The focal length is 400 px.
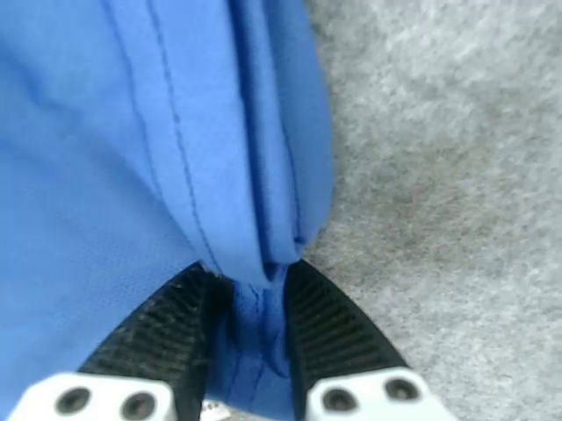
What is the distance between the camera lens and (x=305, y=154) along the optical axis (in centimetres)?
9.4

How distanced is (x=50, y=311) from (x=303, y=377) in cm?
9.7

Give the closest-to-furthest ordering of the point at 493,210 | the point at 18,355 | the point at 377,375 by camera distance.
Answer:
1. the point at 377,375
2. the point at 493,210
3. the point at 18,355

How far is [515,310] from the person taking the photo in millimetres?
125

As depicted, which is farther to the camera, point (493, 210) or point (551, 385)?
point (551, 385)

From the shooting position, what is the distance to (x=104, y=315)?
0.445 feet

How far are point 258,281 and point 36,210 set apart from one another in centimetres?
7.0

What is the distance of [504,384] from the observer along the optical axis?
14.5cm

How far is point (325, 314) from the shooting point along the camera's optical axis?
99mm

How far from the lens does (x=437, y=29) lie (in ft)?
0.26

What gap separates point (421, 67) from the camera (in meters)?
0.08

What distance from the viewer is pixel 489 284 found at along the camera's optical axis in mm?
118

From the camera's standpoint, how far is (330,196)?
10.0 cm

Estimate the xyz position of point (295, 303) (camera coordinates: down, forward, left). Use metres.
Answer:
(0.025, 0.103, -0.005)

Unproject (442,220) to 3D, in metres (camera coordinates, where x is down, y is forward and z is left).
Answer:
(0.004, 0.105, -0.044)

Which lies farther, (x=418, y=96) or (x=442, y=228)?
(x=442, y=228)

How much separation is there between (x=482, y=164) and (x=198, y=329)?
0.08 metres

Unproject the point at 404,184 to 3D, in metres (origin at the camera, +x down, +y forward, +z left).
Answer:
(-0.005, 0.099, -0.032)

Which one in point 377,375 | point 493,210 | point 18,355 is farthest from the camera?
point 18,355

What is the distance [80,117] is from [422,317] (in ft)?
0.38

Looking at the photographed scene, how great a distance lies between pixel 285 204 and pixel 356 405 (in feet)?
0.15

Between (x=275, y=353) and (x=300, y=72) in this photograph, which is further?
(x=275, y=353)

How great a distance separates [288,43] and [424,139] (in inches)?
1.48
